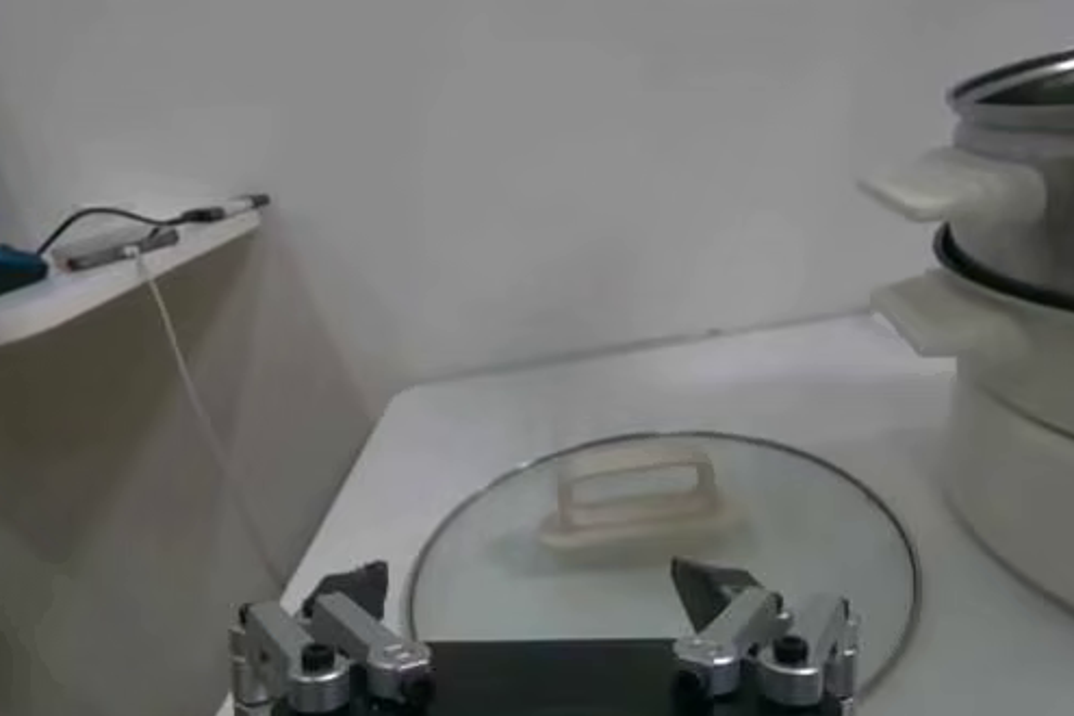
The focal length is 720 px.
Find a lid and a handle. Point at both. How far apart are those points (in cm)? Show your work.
Lid: pixel (543, 565), depth ≈ 43.4 cm
Handle: pixel (953, 183), depth ≈ 28.8 cm
Offset across the image ≈ 24.5 cm
Depth offset = 43.4 − 28.8 = 14.6 cm
Total distance = √(offset across the image² + depth offset²) = √(24.5² + 14.6²) = 28.5 cm
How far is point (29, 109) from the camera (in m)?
0.72
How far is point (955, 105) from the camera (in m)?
0.32
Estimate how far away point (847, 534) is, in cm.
40.0
